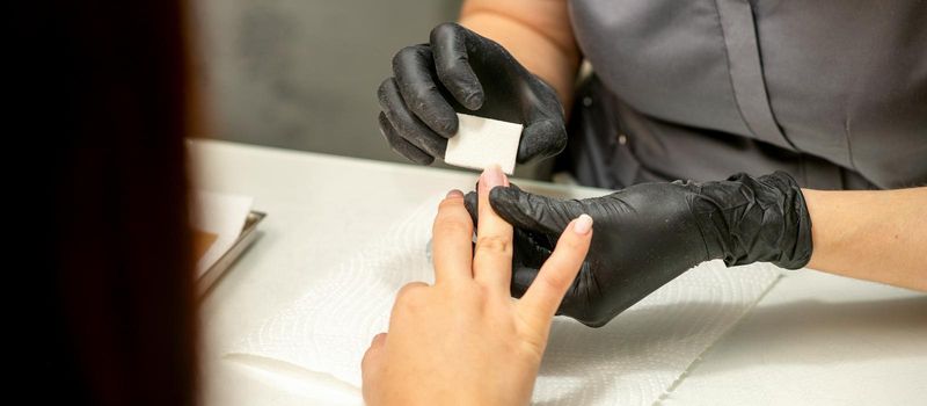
Input: how far between the black latex glove near (x=656, y=234) and the white nail buffer block near (x=483, y=144)
(A) 1.1 in
(B) 2.4 in
(C) 5.0 in
Output: (C) 5.0 in
Input: How wide should I open the fingers to get around the white nail buffer block near (x=483, y=144)?
(A) 1.3 in
(B) 0.6 in
(C) 0.8 in
Output: (A) 1.3 in
Input: What's the camera's distance to the white nail buffer block near (x=483, y=144)?
(A) 33.9 in
(B) 21.6 in
(C) 53.0 in
Output: (A) 33.9 in
